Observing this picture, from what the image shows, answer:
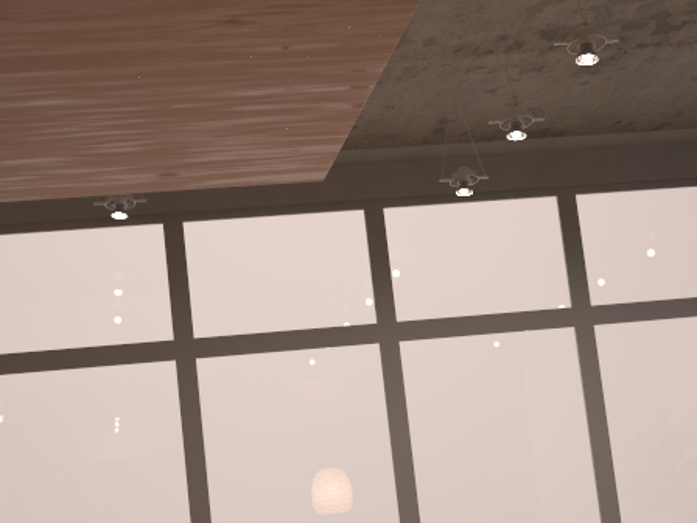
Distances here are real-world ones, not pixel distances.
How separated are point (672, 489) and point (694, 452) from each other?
0.23 m

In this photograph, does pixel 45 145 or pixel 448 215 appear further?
pixel 448 215

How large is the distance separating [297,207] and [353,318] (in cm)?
62

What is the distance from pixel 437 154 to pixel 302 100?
3.41m

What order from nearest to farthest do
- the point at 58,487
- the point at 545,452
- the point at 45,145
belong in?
the point at 45,145 → the point at 58,487 → the point at 545,452

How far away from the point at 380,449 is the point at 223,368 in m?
0.87

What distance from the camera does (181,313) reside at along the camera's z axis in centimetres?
672

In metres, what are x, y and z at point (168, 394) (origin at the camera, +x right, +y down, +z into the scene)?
(-0.87, 0.65, 6.63)

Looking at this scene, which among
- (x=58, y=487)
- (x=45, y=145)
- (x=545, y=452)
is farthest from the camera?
(x=545, y=452)

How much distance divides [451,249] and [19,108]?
3735mm

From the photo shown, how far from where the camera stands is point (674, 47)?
611cm

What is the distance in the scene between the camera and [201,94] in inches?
143

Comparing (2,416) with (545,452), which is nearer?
(2,416)

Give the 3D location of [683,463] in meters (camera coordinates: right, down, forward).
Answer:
(1.70, 1.02, 6.99)

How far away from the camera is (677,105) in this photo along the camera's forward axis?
6961mm

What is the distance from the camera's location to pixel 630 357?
707 cm

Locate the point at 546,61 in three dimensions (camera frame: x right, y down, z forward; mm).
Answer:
(863, -867, 6093)

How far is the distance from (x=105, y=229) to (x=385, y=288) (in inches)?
56.1

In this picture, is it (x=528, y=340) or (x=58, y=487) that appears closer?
(x=58, y=487)

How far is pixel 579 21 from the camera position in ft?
18.6

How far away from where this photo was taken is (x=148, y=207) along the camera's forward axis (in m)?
6.77

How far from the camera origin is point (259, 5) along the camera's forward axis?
3.11 meters

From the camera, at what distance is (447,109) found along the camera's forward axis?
6.60 metres
